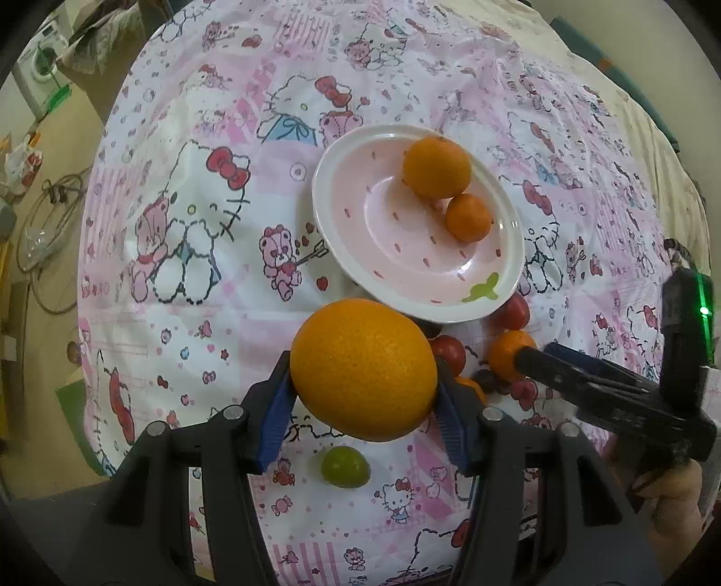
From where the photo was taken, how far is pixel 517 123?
1.037 ft

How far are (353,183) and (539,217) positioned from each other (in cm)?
21.2

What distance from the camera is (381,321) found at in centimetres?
9.6

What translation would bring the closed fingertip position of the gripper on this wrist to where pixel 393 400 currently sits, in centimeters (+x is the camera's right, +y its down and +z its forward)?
(1.0, 0.1, -4.7)

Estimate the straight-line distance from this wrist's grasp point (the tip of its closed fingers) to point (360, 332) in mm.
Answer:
45

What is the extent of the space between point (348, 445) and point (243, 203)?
7.39 inches

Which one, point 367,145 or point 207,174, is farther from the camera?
point 367,145

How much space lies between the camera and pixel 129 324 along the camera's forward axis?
0.146m

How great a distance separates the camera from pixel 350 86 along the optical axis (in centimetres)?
26.0

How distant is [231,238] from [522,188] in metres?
0.302

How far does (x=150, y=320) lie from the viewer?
148 millimetres

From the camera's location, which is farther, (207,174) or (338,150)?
(338,150)

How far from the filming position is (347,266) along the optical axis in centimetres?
18.2

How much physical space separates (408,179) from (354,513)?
270 mm

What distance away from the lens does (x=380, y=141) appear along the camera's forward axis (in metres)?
0.237

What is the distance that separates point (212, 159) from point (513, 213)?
280 mm

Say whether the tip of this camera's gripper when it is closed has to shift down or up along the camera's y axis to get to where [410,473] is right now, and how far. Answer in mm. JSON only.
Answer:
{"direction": "down", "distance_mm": 99}

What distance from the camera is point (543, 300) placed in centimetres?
23.4

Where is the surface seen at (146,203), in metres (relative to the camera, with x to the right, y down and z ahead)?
(-0.178, -0.071, 0.169)

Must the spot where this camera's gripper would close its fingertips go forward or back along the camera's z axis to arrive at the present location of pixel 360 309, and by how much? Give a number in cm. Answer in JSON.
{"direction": "back", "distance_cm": 3.2}

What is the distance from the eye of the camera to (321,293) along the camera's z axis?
0.196 meters

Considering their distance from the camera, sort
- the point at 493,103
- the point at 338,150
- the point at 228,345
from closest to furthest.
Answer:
1. the point at 228,345
2. the point at 338,150
3. the point at 493,103

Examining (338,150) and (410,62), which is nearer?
(338,150)

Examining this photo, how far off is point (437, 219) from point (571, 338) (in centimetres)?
19.2

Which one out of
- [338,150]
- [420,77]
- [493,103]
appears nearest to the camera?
[338,150]

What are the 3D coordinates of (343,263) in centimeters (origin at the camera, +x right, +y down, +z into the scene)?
(-1.2, -1.7, 18.1)

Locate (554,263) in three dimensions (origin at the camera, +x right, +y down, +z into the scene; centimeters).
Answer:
(20.8, -2.9, 24.8)
